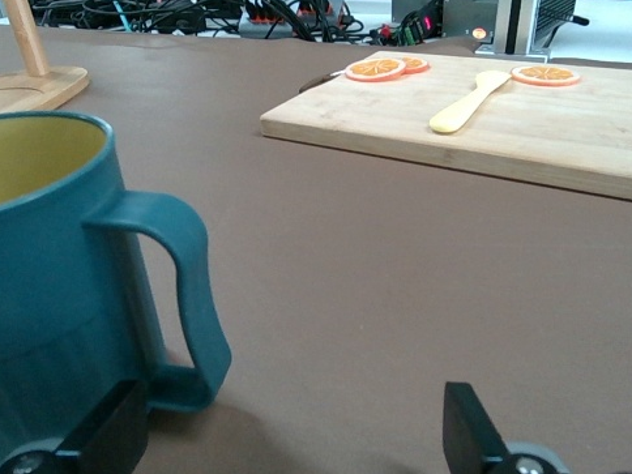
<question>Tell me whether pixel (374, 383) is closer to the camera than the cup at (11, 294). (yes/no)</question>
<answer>no</answer>
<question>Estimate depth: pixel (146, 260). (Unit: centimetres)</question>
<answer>~26.8 centimetres</answer>
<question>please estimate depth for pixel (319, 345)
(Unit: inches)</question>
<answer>~8.2 inches</answer>
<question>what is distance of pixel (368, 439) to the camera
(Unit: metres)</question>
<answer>~0.170 metres</answer>
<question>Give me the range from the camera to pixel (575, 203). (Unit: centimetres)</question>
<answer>~29.2 centimetres</answer>
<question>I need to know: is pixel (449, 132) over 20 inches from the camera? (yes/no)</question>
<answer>no</answer>
